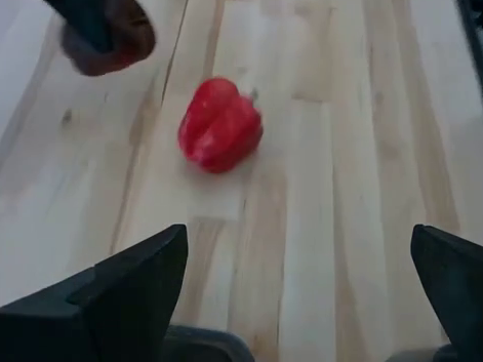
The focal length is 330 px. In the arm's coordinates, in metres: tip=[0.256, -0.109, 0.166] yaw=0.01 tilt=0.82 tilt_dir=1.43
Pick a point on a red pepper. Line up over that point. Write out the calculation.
Red pepper: at (219, 132)
Going straight down, the gripper lands at: (250, 301)
Gap right in the image ≈ -0.033 m
Gap up in the image ≈ 0.124 m
Image right, in the arm's axes = (cos(yaw), sin(yaw)) = (cos(0.01), sin(0.01)) = (1.000, 0.010)
Image up, in the arm's axes = (-sin(yaw), cos(yaw)) = (-0.010, 1.000)
Move = gap right * image right + gap up * image up = -0.033 * (1.000, 0.010) + 0.124 * (-0.010, 1.000) = (-0.034, 0.124) m
New position = tip + move = (0.256, -0.109) + (-0.034, 0.124) = (0.222, 0.015) m
Distance to move = sqrt((-0.034)^2 + 0.124^2) = 0.129 m
Already lined up (within 0.02 m)? 0.129 >= 0.02, so no
